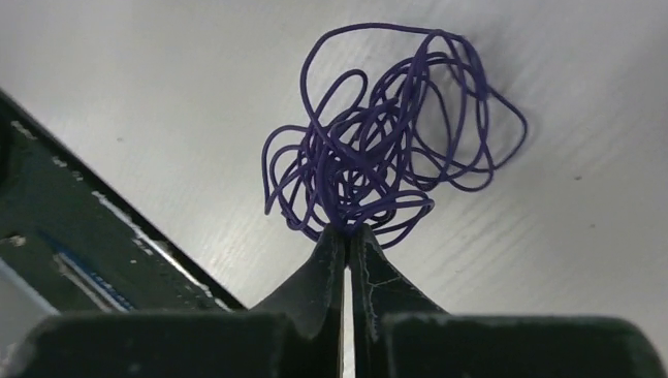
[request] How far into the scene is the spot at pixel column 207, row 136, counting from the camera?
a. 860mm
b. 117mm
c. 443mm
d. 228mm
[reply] d. 228mm
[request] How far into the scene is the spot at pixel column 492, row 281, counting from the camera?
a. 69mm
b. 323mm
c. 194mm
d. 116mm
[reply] c. 194mm
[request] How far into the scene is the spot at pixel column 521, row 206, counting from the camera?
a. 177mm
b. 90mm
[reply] a. 177mm
